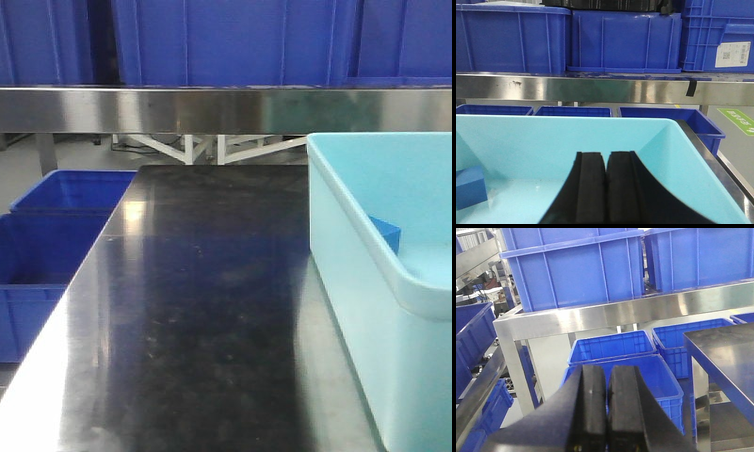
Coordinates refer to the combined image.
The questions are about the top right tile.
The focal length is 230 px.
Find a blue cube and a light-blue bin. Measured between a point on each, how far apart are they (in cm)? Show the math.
Blue cube: at (470, 187), depth: about 28.4 cm
Light-blue bin: at (679, 154), depth: about 28.3 cm
Offset across the image: about 26.0 cm
Depth offset = 28.4 - 28.3 = 0.1 cm
Total distance = sqrt(offset across the image^2 + depth offset^2) = sqrt(26.0^2 + 0.1^2) = 26.0 cm
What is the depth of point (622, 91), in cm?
55.1
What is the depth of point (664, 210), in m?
0.073
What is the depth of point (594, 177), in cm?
9.0
